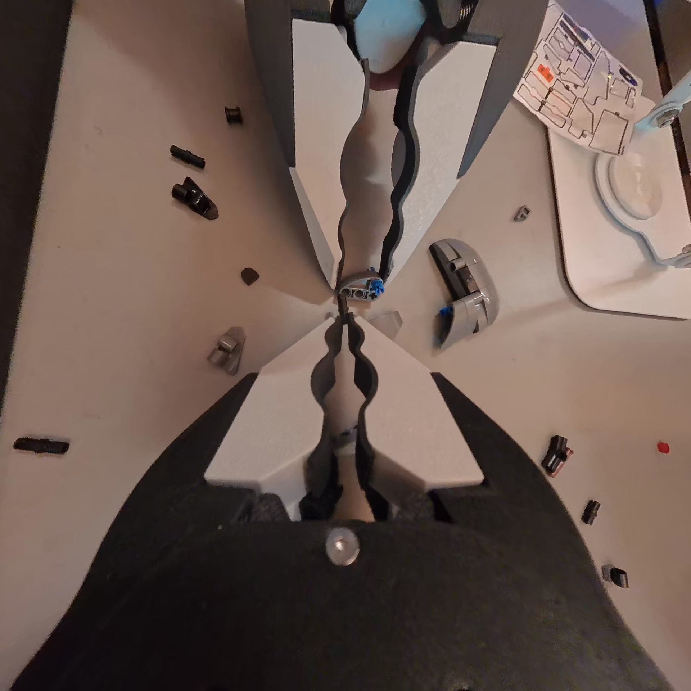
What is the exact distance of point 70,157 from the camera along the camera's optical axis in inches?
5.54

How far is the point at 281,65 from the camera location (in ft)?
0.317

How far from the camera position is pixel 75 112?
0.144 metres

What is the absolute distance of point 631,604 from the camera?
19.4 cm

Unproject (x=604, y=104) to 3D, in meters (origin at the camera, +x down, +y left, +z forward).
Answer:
(-0.218, -0.234, 0.262)

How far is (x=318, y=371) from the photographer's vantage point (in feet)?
0.318

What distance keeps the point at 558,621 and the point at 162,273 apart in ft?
0.579

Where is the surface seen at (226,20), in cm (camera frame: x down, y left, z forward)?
(-19.7, 7.2, 17.6)

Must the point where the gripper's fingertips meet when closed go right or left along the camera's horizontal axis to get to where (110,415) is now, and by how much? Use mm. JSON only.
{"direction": "left", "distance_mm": 106}

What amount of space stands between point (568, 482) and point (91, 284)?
0.987 feet

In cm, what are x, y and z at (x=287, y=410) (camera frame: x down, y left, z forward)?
(1.8, 1.6, 8.1)

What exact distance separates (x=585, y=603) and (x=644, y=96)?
461 millimetres

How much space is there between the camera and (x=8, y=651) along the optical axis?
10.8 centimetres

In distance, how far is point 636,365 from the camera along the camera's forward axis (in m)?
0.233

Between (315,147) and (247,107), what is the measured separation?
9.8 centimetres

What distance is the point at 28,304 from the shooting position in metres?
0.127

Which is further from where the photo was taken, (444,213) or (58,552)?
(444,213)

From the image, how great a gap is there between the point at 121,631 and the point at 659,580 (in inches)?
12.86

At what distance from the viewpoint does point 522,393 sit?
7.74 inches

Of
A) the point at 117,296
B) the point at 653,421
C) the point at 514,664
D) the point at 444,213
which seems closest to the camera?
the point at 514,664

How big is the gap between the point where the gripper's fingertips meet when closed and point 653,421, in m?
0.264

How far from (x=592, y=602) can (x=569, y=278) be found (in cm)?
23.8

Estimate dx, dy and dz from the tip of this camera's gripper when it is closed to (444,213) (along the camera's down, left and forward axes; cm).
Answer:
(-7.7, -6.8, 4.9)

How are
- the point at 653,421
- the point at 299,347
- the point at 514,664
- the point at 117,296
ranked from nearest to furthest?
the point at 514,664 < the point at 299,347 < the point at 117,296 < the point at 653,421

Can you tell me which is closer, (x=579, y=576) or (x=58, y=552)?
(x=579, y=576)

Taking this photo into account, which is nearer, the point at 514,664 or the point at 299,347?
the point at 514,664

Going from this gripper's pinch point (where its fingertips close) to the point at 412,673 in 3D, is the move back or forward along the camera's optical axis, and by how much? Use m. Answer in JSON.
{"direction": "back", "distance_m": 0.115}
